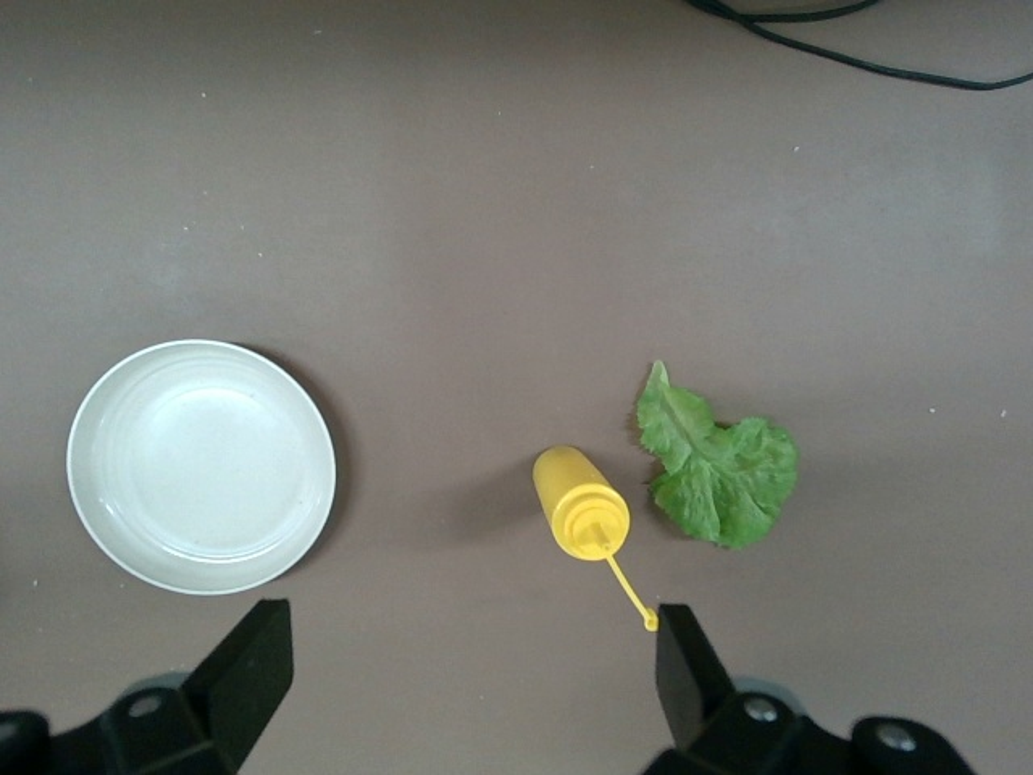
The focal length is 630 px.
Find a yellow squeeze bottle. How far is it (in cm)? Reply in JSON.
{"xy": [580, 501], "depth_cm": 37.3}
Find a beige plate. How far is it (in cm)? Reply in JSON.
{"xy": [200, 464], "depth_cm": 49.1}
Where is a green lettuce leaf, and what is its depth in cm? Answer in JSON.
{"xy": [719, 470], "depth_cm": 50.9}
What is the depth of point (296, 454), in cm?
49.2
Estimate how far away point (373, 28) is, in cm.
46.7
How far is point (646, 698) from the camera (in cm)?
54.1
